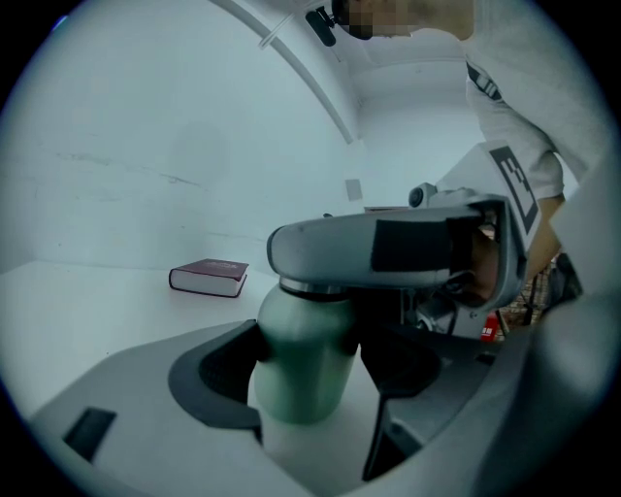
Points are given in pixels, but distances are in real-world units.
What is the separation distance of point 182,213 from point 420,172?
186.1cm

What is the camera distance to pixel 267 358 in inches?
3.44

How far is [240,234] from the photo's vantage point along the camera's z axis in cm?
55.9

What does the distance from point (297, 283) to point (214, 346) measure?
0.060 meters

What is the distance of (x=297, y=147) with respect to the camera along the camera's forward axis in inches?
30.78

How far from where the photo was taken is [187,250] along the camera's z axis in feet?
1.309

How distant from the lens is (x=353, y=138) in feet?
4.627

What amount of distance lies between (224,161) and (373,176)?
1492mm

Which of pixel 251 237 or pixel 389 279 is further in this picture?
pixel 251 237

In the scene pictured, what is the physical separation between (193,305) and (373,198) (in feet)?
5.385

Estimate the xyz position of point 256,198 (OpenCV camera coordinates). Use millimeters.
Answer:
(-236, -221, 607)

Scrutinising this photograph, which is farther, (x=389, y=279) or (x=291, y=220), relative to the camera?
(x=291, y=220)

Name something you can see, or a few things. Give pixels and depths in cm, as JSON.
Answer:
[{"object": "green travel cup", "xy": [303, 354], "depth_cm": 7.9}]

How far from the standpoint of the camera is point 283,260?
0.198 feet

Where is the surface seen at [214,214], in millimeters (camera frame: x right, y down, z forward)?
(-342, -124, 466)

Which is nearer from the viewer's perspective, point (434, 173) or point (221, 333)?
point (221, 333)

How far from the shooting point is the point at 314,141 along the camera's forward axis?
92.1cm

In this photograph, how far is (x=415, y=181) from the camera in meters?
1.222
